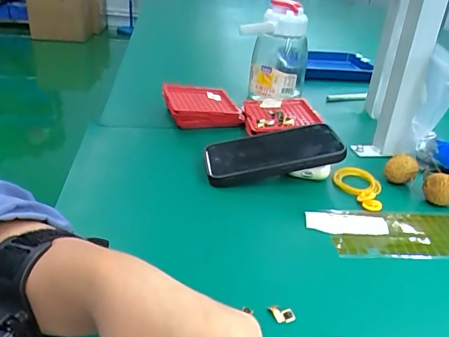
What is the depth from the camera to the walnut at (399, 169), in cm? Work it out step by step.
Opposite edges: (384, 169), (418, 169)
True span parallel to the image plane ~ 4.2 cm
Span in the image = 418 - 384 = 34 px
Focal length ~ 410 px
Distance = focal length * true span / span in the image = 410 * 4.2 / 34 = 50.6 cm
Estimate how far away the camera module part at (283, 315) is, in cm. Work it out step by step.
Opposite edges: (269, 311), (295, 316)
True span parallel to the image plane ~ 2.0 cm
Span in the image = sqrt((295 - 269)**2 + (316 - 311)**2) = 26 px
Distance = focal length * true span / span in the image = 410 * 2.0 / 26 = 31.5 cm
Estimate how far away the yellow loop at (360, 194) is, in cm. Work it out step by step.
Opposite edges: (336, 170), (382, 207)
True span parallel to the image plane ~ 6.8 cm
Span in the image = sqrt((382 - 336)**2 + (207 - 170)**2) = 59 px
Distance = focal length * true span / span in the image = 410 * 6.8 / 59 = 47.3 cm
